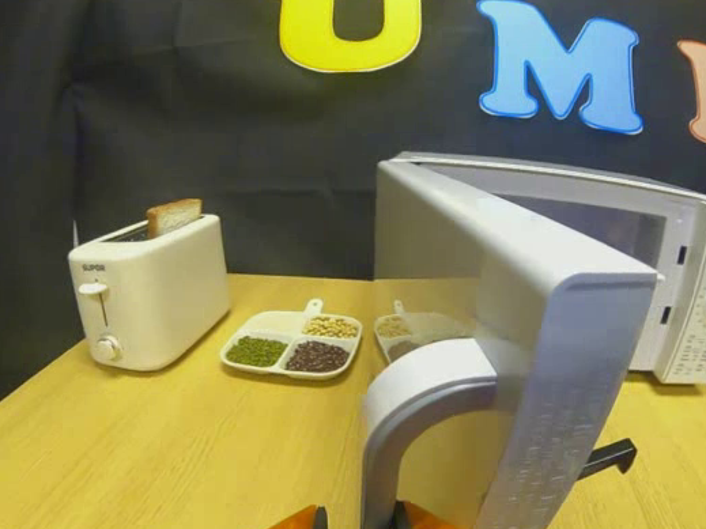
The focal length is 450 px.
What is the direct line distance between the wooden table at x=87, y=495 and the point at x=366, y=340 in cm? 37.3 centimetres
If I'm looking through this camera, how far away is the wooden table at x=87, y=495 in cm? 25.6 centimetres
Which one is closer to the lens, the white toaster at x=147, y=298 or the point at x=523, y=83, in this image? the white toaster at x=147, y=298
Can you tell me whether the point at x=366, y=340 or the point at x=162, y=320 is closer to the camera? the point at x=162, y=320
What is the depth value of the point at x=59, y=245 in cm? 76.9 centimetres
